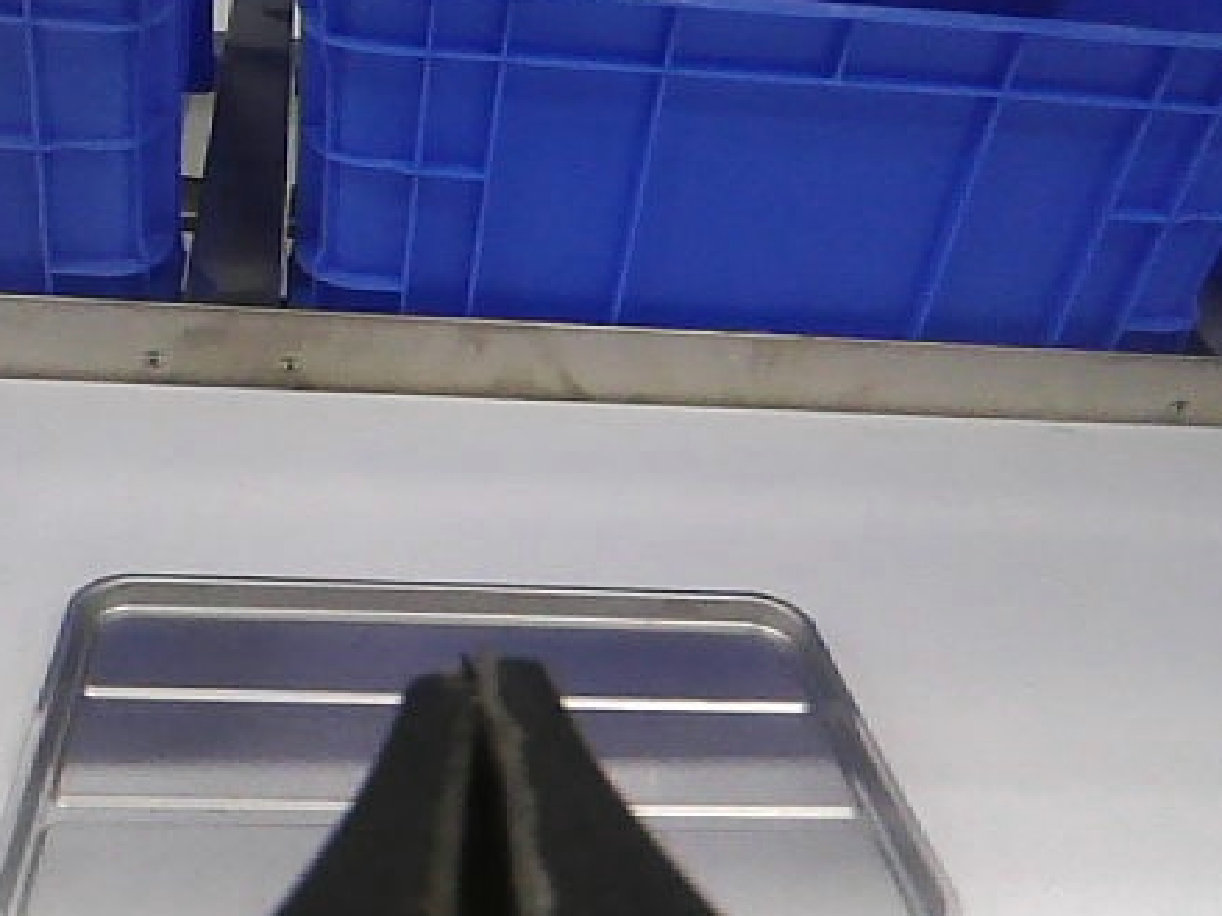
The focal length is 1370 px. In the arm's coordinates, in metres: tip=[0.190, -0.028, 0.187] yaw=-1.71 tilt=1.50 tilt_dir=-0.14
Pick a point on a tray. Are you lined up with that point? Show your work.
Tray: at (240, 767)
Going straight down, the gripper lands: below the image
Error right in the image ~ -0.055 m
Error up in the image ~ 0.204 m
Image right, in the arm's axes = (cos(yaw), sin(yaw)) = (cos(-1.71), sin(-1.71)) = (-0.139, -0.990)
Image up, in the arm's axes = (-sin(yaw), cos(yaw)) = (0.990, -0.139)
Move = error right * image right + error up * image up = -0.055 * (-0.139, -0.990) + 0.204 * (0.990, -0.139) = (0.210, 0.026) m
New position = tip + move = (0.190, -0.028) + (0.210, 0.026) = (0.400, -0.002) m
Distance to move = sqrt(0.210**2 + 0.026**2) = 0.212 m
Lined up (within 0.02 m)? 0.212 >= 0.02, so no
